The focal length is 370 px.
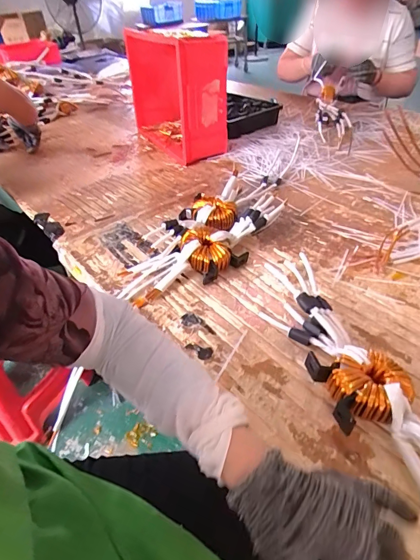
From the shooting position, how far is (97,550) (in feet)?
1.24

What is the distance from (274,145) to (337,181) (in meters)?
0.28

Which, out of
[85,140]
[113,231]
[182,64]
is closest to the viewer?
[113,231]

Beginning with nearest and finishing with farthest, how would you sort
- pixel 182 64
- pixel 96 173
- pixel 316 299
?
pixel 316 299, pixel 182 64, pixel 96 173

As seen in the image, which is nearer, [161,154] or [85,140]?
[161,154]

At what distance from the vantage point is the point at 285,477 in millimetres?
280

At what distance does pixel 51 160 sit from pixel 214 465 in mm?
1088

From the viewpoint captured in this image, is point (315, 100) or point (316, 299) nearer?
point (316, 299)

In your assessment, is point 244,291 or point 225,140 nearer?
point 244,291

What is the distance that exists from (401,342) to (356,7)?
1362mm

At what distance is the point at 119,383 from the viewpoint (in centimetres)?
36.8

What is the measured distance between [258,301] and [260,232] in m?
0.20

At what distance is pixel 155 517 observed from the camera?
422 millimetres

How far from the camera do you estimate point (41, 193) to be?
94.2cm

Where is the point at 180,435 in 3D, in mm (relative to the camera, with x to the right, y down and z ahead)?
(-27, 138, 327)

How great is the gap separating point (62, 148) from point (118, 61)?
5.225 feet

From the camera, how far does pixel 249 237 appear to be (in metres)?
0.73

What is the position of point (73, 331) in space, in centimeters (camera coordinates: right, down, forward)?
(-12.1, 4.6, 32.7)

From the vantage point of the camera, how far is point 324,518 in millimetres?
252

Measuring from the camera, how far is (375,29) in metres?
1.35

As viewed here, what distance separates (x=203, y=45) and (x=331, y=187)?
46.0cm

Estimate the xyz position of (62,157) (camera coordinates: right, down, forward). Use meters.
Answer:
(-0.456, -0.380, 1.140)

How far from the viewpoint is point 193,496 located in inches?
20.15
